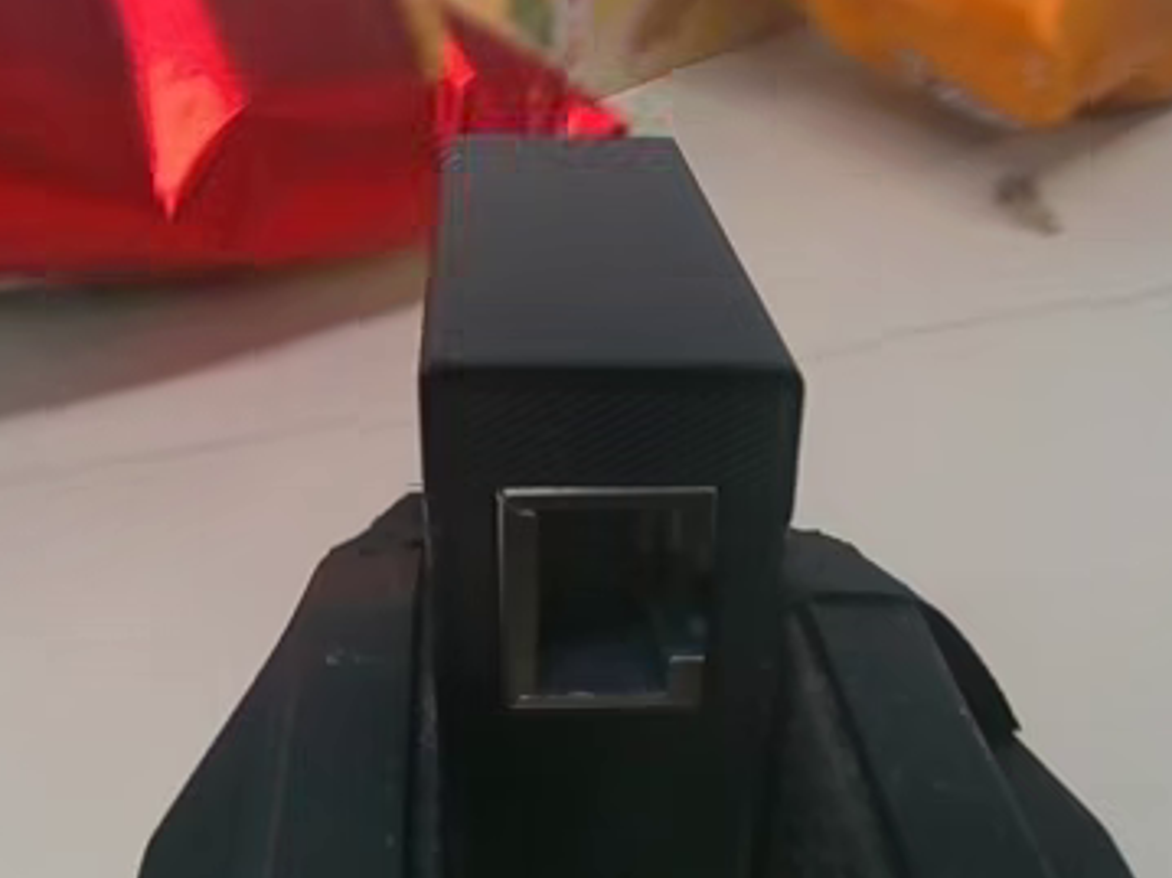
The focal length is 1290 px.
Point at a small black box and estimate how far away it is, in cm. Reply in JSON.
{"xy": [612, 393], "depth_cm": 6.6}
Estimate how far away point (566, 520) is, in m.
0.07
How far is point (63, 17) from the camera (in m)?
0.22
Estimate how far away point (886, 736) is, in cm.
6.6
